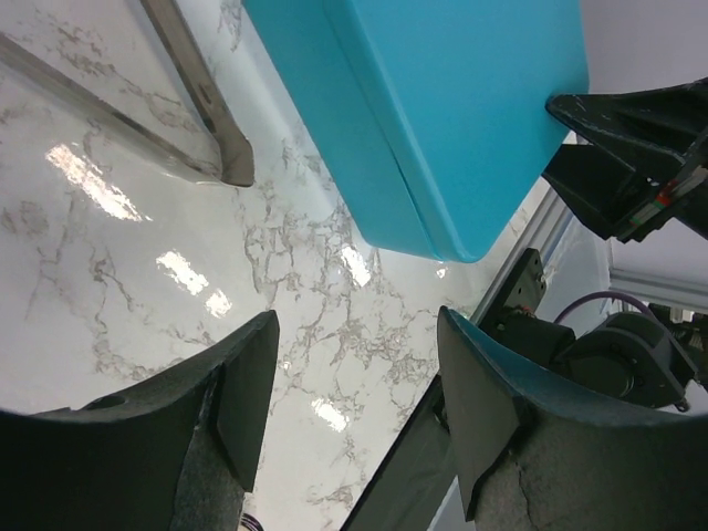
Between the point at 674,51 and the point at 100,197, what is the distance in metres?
0.53

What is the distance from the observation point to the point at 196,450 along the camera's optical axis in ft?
0.25

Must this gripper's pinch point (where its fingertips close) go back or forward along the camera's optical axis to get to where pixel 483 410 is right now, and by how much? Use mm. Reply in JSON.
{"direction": "back", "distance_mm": 55}

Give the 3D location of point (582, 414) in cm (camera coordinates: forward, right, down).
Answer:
(6.1, 3.2, 2.1)

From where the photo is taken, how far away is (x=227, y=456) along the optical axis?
93 mm

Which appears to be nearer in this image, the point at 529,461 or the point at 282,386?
the point at 529,461

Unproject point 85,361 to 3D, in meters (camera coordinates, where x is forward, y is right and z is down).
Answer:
(0.170, -0.109, 0.037)

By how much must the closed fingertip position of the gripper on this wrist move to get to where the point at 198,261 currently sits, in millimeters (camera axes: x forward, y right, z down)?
(47, -72, -21)

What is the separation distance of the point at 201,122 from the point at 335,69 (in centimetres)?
6.2

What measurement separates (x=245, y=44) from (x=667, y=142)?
0.777 feet

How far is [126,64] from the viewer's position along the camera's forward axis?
0.16m

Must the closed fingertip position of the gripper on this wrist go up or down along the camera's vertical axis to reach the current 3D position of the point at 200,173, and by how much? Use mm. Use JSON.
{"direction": "up", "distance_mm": 59}

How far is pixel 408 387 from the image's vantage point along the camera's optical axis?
0.34m

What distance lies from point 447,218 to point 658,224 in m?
0.16

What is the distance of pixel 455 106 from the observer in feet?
0.65

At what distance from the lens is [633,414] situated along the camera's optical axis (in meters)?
0.06

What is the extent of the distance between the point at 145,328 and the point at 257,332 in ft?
0.30

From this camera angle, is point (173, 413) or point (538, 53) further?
point (538, 53)

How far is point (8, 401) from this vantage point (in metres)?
0.15

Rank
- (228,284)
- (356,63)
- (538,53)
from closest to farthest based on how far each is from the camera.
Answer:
(356,63)
(228,284)
(538,53)

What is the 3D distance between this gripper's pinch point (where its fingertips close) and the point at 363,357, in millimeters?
150

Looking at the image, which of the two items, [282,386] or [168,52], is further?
[282,386]

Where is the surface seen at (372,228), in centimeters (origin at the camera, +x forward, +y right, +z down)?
(24.9, 0.7, -2.2)

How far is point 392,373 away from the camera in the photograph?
0.32m

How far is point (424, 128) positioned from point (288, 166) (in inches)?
2.91

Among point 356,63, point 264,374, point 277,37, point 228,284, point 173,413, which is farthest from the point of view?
point 228,284

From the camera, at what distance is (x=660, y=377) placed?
302 millimetres
